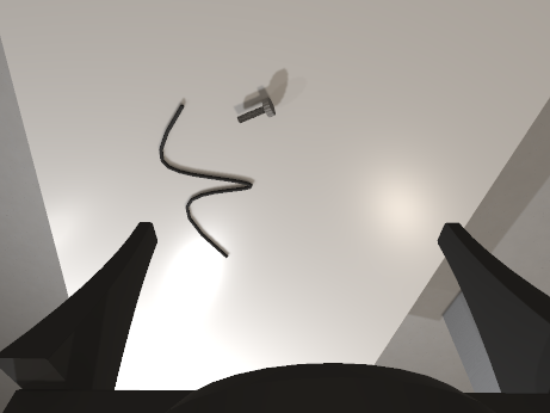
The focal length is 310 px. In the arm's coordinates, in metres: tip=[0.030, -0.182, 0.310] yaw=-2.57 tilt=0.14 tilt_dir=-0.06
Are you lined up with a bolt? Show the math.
Bolt: pixel (259, 111)
Spot straight below the gripper: (306, 91)
Error right in the image ~ -0.046 m
Error up in the image ~ -0.018 m
Image right, in the arm's axes = (cos(yaw), sin(yaw)) = (cos(-2.57), sin(-2.57)) = (-0.841, -0.541)
Image up, in the arm's axes = (-sin(yaw), cos(yaw)) = (0.541, -0.841)
Move = error right * image right + error up * image up = -0.046 * (-0.841, -0.541) + (-0.018) * (0.541, -0.841) = (0.029, 0.040) m
Target = tip + move = (0.030, -0.182) + (0.029, 0.040) = (0.059, -0.142) m
Length of the move = sqrt(0.029**2 + 0.040**2) = 0.049 m
Lined up (within 0.02 m)? 0.049 >= 0.02, so no
